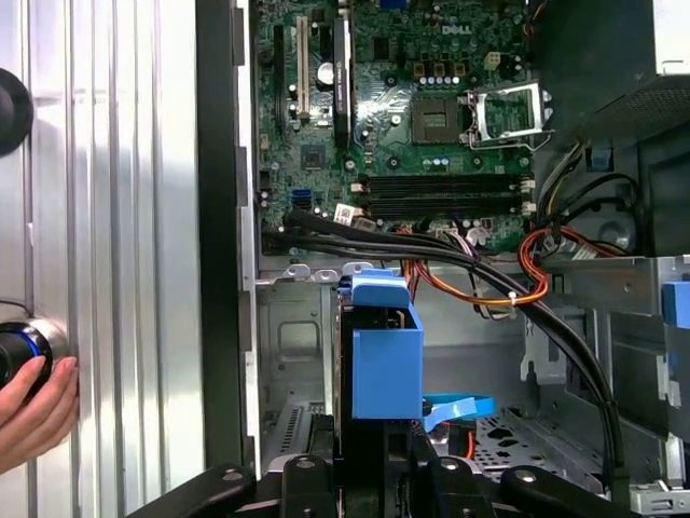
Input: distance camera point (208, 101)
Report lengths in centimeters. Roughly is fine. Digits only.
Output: 22
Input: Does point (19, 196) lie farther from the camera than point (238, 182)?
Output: Yes.
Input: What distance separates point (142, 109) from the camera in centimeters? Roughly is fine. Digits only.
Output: 39
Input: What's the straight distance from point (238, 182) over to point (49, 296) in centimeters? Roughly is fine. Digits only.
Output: 28
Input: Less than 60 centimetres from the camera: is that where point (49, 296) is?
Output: Yes.
